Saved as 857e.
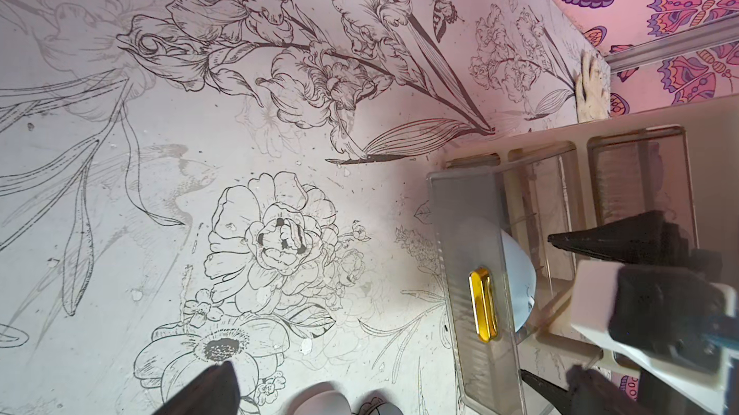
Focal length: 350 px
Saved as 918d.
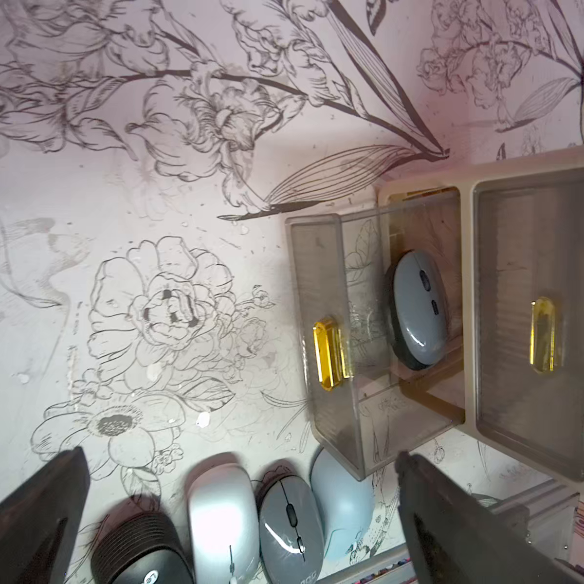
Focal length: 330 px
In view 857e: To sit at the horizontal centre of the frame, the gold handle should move left.
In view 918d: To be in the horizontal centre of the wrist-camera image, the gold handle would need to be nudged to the left.
